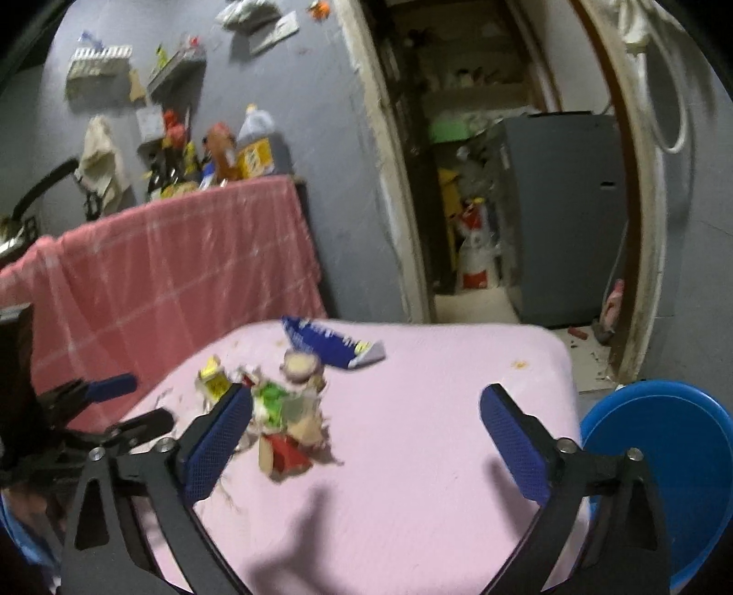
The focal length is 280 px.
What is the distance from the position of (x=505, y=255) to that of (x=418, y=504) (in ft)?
4.498

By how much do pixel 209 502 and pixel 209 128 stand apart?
1022mm

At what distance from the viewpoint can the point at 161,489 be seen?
0.146ft

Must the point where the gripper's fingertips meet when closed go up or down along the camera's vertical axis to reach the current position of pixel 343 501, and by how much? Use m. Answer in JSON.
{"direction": "down", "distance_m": 0.078}

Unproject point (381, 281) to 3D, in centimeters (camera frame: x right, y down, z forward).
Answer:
(4.9, -6.4, 75.9)

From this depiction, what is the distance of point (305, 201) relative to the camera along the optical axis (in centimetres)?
72.4

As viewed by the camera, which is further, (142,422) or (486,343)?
(486,343)

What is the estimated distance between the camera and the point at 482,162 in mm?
1331

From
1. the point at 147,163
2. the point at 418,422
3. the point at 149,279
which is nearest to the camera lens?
the point at 418,422

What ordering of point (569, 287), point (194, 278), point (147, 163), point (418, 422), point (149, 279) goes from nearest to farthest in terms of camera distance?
point (418, 422), point (149, 279), point (194, 278), point (147, 163), point (569, 287)

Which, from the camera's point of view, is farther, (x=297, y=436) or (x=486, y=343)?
(x=486, y=343)

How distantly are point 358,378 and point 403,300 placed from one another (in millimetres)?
523

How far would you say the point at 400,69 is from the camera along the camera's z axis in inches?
43.53

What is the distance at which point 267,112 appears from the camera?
63.5cm

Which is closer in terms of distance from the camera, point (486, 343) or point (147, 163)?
point (486, 343)

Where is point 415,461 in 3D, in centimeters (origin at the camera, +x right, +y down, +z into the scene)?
(3.2, 9.7, 15.5)

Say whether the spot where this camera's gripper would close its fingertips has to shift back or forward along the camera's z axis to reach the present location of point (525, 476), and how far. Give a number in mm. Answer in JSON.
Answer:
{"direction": "back", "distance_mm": 67}

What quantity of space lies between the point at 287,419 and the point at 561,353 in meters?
0.248

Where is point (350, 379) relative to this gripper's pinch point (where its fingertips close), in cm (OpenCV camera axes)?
(-1.4, 3.4, 13.1)

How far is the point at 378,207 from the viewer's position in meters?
0.675

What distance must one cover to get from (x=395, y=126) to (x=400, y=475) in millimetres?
728

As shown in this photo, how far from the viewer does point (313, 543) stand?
10.9 centimetres

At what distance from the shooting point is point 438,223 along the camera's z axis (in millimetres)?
1432

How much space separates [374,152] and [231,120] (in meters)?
0.493

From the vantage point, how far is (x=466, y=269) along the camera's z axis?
1.524m

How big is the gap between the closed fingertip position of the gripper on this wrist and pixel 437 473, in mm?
77

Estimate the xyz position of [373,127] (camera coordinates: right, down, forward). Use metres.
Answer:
(0.023, -0.433, 0.587)
